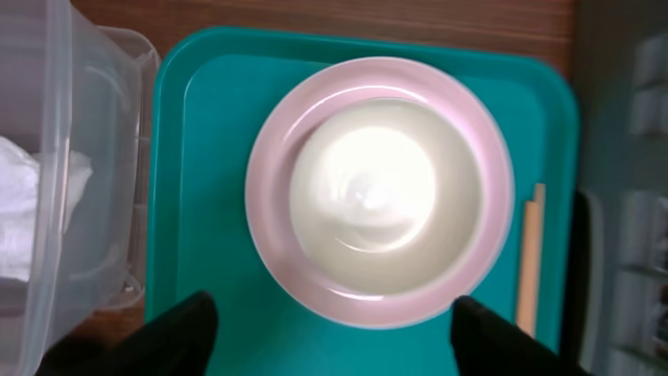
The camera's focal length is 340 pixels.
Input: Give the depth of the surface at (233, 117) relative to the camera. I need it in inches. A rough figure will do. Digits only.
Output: 10
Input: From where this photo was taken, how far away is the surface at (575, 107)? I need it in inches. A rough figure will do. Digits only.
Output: 10
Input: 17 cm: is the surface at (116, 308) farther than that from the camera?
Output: Yes.
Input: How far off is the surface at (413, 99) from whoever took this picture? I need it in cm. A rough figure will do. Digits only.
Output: 25
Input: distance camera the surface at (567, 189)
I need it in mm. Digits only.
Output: 252
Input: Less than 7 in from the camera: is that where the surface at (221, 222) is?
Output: No.
